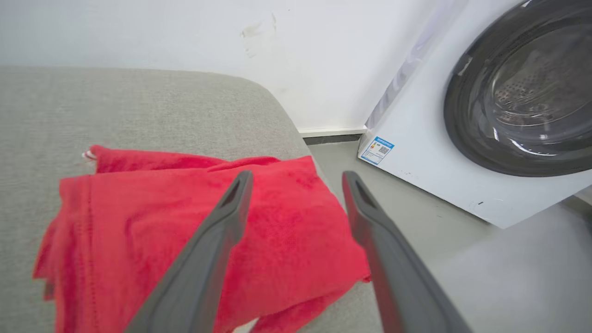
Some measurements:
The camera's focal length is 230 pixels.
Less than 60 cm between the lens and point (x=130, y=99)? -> yes
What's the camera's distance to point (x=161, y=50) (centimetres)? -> approx. 44 cm
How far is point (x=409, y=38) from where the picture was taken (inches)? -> approx. 25 in
